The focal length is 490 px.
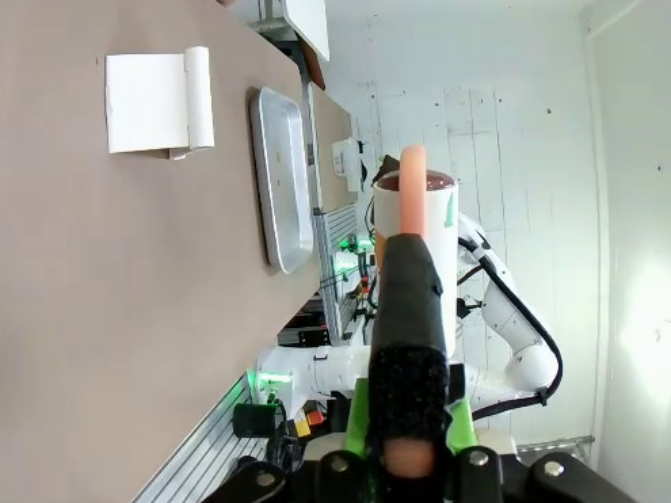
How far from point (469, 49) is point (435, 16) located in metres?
0.38

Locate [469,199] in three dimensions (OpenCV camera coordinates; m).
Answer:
(1.070, -0.412, 3.820)

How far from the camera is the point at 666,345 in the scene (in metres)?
2.66

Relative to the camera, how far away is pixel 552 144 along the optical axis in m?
3.60

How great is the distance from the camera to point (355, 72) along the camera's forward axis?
382.0cm

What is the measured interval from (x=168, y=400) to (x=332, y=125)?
2359 mm

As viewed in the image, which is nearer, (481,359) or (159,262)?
(159,262)

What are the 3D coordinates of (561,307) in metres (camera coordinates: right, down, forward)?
(1.898, 0.476, 3.828)

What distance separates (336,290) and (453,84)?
2218 millimetres

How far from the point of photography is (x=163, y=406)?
0.51 meters

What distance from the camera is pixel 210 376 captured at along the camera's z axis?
63.7 centimetres

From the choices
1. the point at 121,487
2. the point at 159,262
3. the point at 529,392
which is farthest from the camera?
the point at 529,392

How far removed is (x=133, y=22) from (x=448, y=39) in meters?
3.60

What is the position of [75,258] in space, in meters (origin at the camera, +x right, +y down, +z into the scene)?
(-0.231, 0.007, 0.395)

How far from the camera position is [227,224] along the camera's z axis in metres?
0.74

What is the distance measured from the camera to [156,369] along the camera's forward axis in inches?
20.08

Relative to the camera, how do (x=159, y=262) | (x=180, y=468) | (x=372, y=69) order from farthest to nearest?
(x=372, y=69) > (x=180, y=468) > (x=159, y=262)

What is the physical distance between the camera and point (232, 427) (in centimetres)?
101.6

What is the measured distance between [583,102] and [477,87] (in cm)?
88.2

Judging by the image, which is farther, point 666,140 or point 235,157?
point 666,140

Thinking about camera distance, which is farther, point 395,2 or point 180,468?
point 395,2

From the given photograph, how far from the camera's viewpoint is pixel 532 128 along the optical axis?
360.7 cm

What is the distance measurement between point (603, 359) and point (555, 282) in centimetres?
89.7
